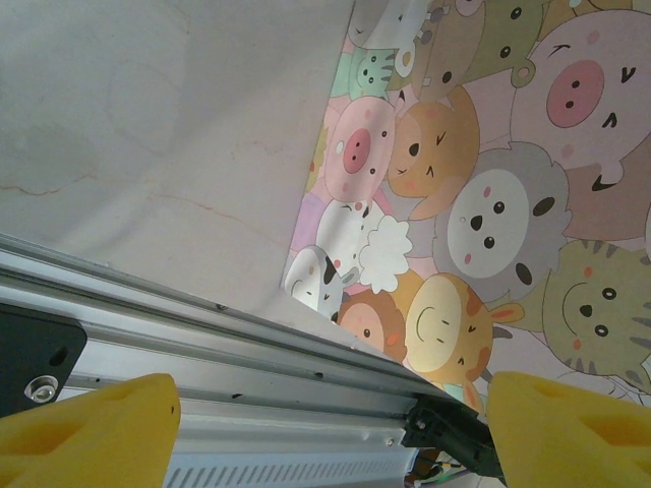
Q: In order to align with the cartoon-print sheet @ (473, 231), should the arm translate left or right?
(A) right (B) left
A: A
Q: how far forward must the claw go to be level with the cartoon-print sheet @ (473, 231)
(A) 0.054 m (B) 0.103 m
A: B
